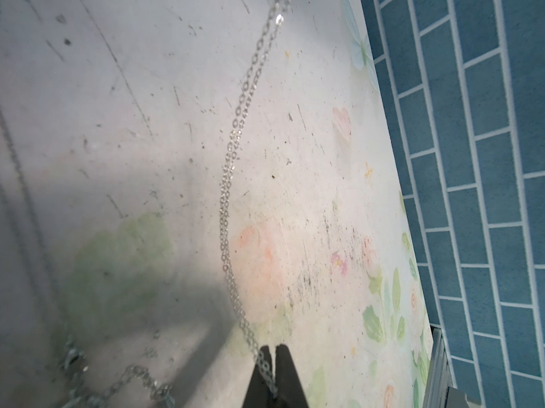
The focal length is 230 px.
Can you tell how far pixel (x=457, y=271) is from the camera? Give it in centimetres. Round it. Just the number.
38

Where along the depth axis is pixel (x=426, y=158), counting from the camera? Give it in centimetres. Round it. Just the number.
37

Depth comparison between pixel (x=169, y=357) and pixel (x=436, y=167): which is farther?
pixel (x=436, y=167)

Find the real distance, not the image one, between pixel (x=426, y=158) and pixel (x=436, y=167). Give it in centimetres. Round it. Just the number.
2

Let me know the depth of pixel (x=66, y=192). Give it in centimetres. Round it. Just the number.
7

What distance separates pixel (x=33, y=130) from the camera? Give it in centimetres. Round it. Just the number.
7

Is the camera more than 5 centimeters away from pixel (x=197, y=170)? True or false?
true

